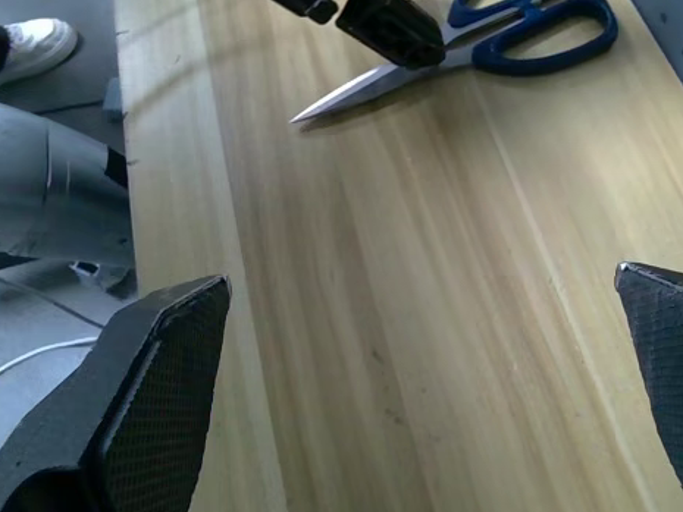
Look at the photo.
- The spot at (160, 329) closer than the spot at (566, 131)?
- yes
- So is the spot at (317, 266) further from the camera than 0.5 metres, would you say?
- no
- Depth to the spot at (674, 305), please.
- 0.084 metres
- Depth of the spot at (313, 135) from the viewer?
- 0.292 metres
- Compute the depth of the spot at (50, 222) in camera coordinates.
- 0.391 metres
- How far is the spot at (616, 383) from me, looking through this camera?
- 0.223 metres
